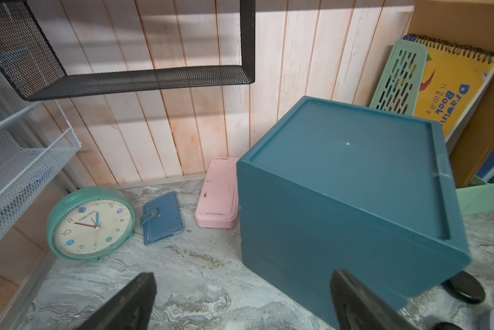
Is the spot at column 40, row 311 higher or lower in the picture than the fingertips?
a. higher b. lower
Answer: b
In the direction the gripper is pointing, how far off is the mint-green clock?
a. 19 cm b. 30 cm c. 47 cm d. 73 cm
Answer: a
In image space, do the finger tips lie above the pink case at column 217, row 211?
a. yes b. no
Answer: b
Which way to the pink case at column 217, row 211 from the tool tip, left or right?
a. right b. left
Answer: b
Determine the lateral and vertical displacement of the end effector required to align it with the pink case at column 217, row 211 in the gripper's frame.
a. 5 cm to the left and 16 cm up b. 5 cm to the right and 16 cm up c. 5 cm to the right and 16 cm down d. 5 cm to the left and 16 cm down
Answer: d
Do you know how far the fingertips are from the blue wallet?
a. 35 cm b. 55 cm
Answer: a
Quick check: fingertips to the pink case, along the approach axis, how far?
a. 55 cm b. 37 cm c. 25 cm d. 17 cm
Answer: c
